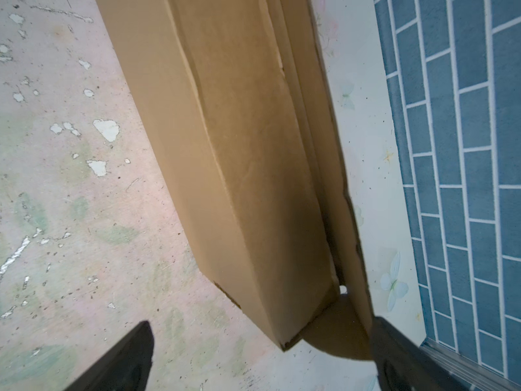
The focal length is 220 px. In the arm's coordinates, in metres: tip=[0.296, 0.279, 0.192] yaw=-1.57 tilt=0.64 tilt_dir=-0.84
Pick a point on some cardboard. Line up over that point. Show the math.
Cardboard: pixel (199, 54)
Where the gripper would land: (179, 243)
Error right in the picture ≈ -0.018 m, after correcting for the viewing angle (in raw pixels, the point is right of the landing spot)
Error up in the picture ≈ 0.109 m
Picture right, in the arm's axes = (cos(yaw), sin(yaw)) = (cos(-1.57), sin(-1.57)) = (0.001, -1.000)
Picture up, in the arm's axes = (-sin(yaw), cos(yaw)) = (1.000, 0.001)
Move = error right × picture right + error up × picture up = -0.018 × (0.001, -1.000) + 0.109 × (1.000, 0.001) = (0.109, 0.018) m
New position = tip + move = (0.296, 0.279) + (0.109, 0.018) = (0.405, 0.297) m
Length of the move = √(0.109² + 0.018²) = 0.110 m
Already lined up (within 0.02 m)? 0.110 ≥ 0.02, so no
